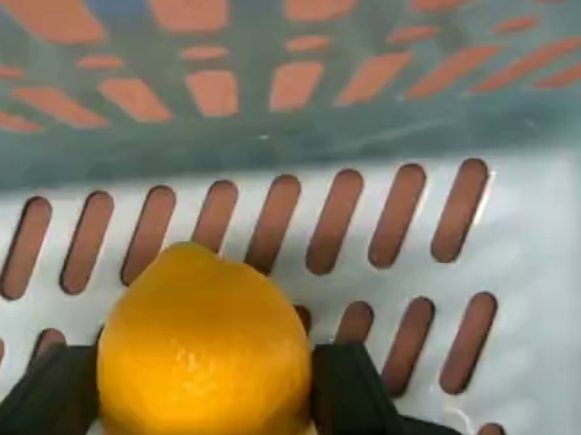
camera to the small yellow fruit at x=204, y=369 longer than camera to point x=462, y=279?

no

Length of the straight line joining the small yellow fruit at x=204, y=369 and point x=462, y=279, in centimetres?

My estimate is 11.0 centimetres.

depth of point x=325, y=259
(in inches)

That's 7.3 inches.

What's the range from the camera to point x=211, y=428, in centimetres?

The camera is 11.2 centimetres from point x=211, y=428.

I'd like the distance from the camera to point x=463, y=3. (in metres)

0.087 metres, roughly.

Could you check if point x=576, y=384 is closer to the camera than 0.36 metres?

yes

